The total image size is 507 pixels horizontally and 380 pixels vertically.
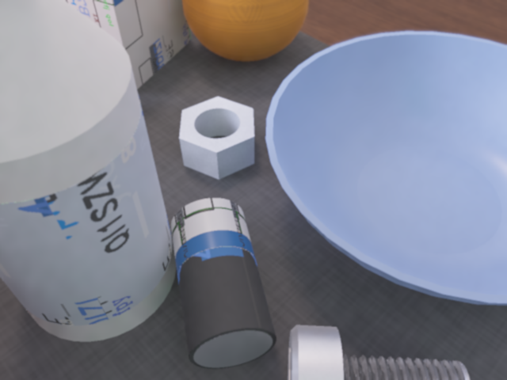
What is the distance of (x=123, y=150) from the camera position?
0.143 meters

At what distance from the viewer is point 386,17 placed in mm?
1857

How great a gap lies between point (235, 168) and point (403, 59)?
112 mm

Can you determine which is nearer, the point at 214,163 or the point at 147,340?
the point at 147,340

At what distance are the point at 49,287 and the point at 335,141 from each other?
0.519 feet

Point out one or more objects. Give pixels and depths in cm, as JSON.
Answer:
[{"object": "battery", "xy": [219, 286], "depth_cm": 17.6}]

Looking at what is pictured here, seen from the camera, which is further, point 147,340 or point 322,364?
point 147,340

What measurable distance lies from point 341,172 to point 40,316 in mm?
155

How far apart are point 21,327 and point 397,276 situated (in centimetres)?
15.4

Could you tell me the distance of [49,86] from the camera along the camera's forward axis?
120 mm

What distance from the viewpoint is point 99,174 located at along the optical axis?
0.452 feet

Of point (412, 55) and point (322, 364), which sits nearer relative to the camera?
point (322, 364)

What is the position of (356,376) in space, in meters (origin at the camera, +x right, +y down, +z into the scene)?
(0.035, 0.063, 0.161)

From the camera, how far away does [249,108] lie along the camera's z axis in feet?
0.858

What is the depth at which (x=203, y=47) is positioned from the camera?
33.7 centimetres

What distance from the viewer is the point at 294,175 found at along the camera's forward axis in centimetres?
21.7

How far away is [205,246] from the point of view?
188mm

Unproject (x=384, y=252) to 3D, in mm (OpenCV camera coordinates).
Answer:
(59, 29, 217)
